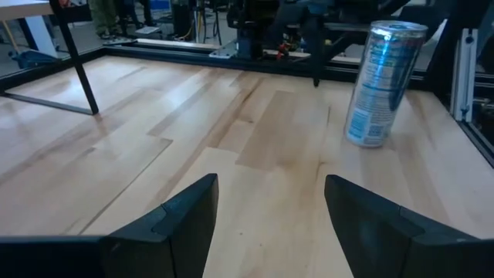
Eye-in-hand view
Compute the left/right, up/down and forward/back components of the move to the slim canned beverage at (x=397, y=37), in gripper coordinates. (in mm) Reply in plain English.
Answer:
The TCP reaches the slim canned beverage at (x=397, y=37) after a tool-frame translation of 130 millimeters to the right, 68 millimeters up and 160 millimeters forward.
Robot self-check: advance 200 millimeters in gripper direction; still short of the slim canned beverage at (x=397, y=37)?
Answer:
no
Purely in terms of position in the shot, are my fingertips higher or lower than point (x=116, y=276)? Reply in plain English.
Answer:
The fingertips are higher in the shot.
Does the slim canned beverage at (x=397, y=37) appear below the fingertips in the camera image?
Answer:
No.
